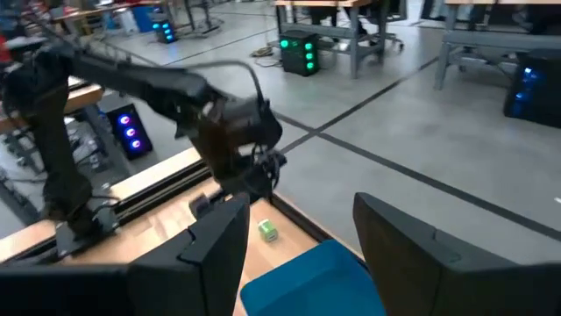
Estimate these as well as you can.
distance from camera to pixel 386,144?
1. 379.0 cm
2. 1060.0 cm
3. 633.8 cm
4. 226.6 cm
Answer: 4. 226.6 cm
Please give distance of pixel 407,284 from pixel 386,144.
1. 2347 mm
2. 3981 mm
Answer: 1. 2347 mm
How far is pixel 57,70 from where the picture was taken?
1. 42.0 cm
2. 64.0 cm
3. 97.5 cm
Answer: 1. 42.0 cm
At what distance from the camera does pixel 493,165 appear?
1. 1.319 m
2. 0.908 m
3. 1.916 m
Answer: 3. 1.916 m
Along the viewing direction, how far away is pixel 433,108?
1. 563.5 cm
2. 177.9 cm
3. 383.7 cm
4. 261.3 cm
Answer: 4. 261.3 cm
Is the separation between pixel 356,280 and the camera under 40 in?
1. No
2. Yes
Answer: 2. Yes
